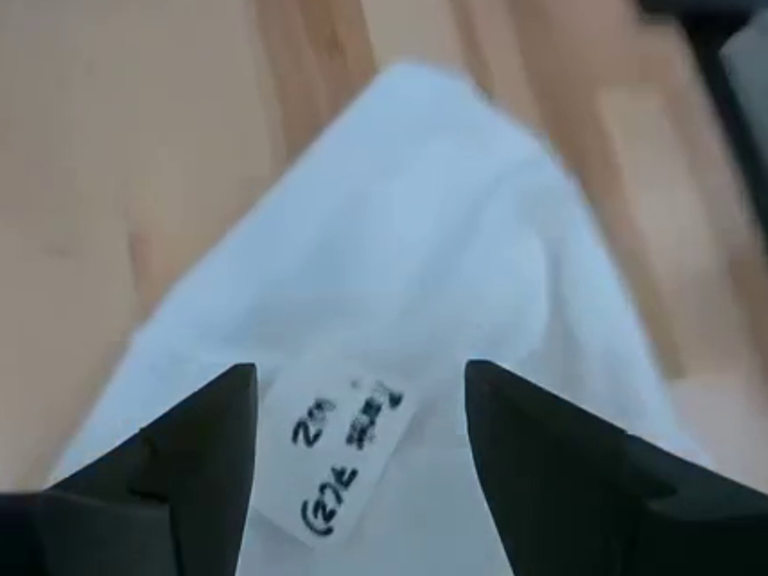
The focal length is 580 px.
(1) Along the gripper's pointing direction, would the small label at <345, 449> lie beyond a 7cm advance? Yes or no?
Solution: no
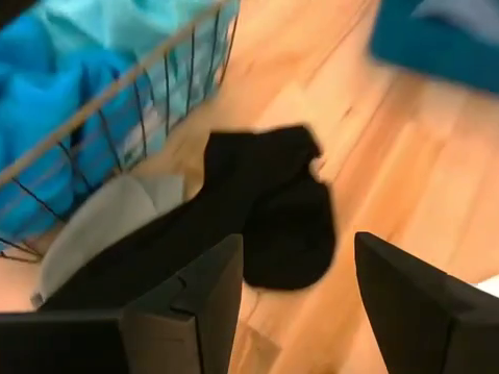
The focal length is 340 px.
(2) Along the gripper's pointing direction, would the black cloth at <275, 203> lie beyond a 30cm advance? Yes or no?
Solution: no
